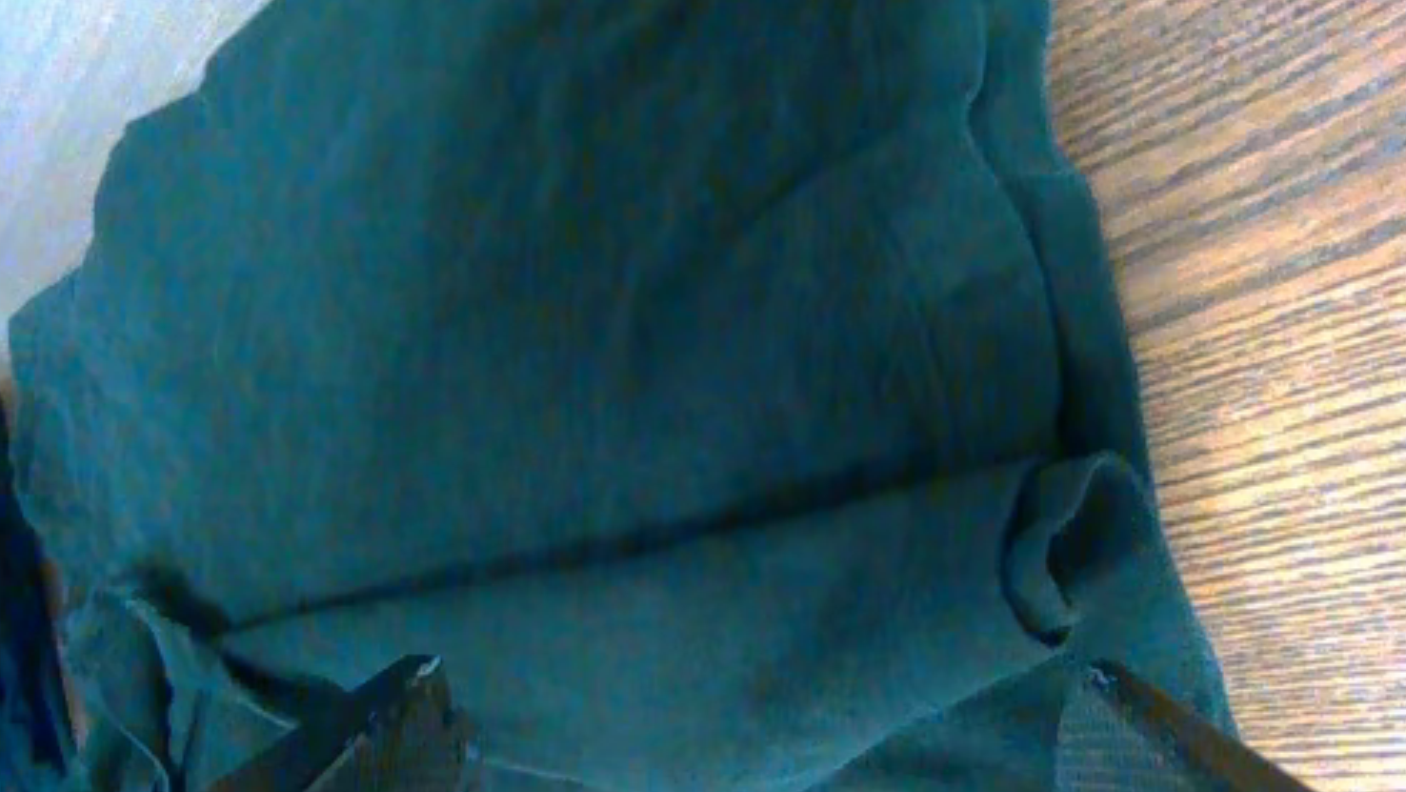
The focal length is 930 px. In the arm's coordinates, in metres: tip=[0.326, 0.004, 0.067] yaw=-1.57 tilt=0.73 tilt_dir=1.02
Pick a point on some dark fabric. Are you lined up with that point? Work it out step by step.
Dark fabric: at (572, 355)
Spot straight below the gripper: (998, 571)
Gap right in the picture ~ -0.113 m
Gap up in the picture ~ 0.028 m
Picture right, in the arm's axes = (cos(yaw), sin(yaw)) = (cos(-1.57), sin(-1.57)) = (0.001, -1.000)
Picture up, in the arm's axes = (-sin(yaw), cos(yaw)) = (1.000, 0.001)
Move = gap right * picture right + gap up * picture up = -0.113 * (0.001, -1.000) + 0.028 * (1.000, 0.001) = (0.028, 0.113) m
Goal = tip + move = (0.326, 0.004) + (0.028, 0.113) = (0.354, 0.117) m
Length of the move = sqrt(0.028**2 + 0.113**2) = 0.116 m
Lined up (within 0.02 m)? 0.116 >= 0.02, so no
